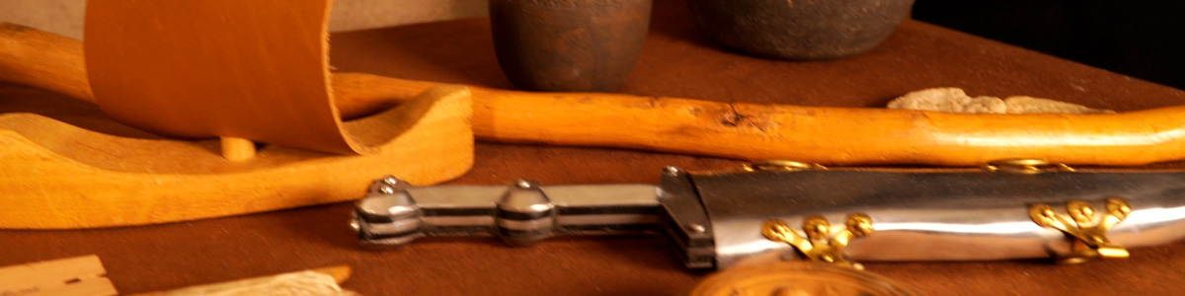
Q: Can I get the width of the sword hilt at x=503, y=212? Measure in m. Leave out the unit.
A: 0.021
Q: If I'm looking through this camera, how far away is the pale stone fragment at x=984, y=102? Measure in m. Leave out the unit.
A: 0.684
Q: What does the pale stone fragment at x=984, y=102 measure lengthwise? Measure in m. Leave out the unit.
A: 0.104
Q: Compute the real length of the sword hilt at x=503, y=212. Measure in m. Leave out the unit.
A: 0.109
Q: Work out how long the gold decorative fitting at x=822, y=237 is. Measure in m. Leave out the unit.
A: 0.039
